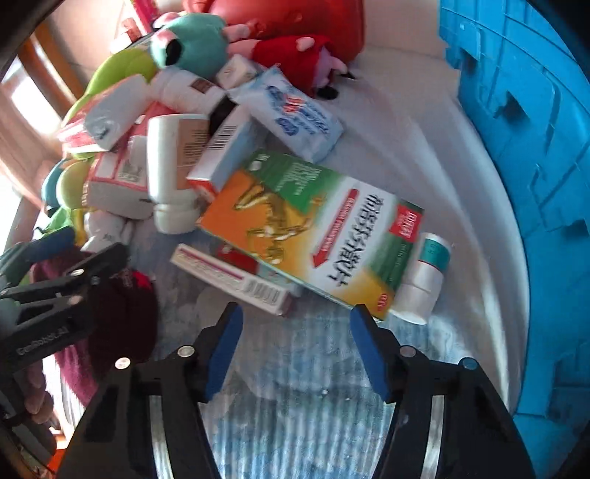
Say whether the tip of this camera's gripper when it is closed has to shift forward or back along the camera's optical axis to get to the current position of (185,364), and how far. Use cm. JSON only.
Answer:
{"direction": "back", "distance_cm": 6.4}

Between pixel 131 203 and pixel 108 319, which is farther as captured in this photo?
pixel 131 203

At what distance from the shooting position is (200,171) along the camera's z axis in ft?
0.51

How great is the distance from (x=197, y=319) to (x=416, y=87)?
42.2 cm

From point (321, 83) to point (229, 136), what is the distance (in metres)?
0.17

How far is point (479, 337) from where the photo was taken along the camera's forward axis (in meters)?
0.12

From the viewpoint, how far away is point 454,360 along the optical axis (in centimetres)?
12.4

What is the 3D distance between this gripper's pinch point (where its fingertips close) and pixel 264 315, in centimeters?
4.6

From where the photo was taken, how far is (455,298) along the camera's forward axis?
5.49 inches

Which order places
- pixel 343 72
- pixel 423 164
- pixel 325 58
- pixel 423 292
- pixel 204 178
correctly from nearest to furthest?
pixel 423 292, pixel 204 178, pixel 423 164, pixel 325 58, pixel 343 72

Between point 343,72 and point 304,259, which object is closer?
point 304,259

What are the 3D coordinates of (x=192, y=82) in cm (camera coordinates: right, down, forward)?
(-10.0, -16.5, 16.2)

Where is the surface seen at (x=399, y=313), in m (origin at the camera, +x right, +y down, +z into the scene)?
(0.065, 0.039, 0.126)

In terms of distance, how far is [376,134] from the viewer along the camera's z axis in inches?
8.11

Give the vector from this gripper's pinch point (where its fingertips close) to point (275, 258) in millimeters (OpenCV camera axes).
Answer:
(-12, -31, 11)

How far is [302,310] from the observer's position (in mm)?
163

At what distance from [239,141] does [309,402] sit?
21.3 cm

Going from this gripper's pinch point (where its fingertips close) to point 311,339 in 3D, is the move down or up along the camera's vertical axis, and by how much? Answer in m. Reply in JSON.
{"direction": "down", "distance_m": 0.028}

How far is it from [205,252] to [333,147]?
6.28 inches

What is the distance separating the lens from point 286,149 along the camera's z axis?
19.2 cm

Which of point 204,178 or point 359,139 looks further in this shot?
point 359,139

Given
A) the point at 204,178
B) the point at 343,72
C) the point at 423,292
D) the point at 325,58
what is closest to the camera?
the point at 423,292

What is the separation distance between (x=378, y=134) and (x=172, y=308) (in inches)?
10.52

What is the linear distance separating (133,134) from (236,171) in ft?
0.41

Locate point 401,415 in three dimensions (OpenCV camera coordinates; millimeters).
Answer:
(29, 45, 44)

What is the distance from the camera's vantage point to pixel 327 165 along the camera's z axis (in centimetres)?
20.0

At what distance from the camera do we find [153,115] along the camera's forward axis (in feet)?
0.56
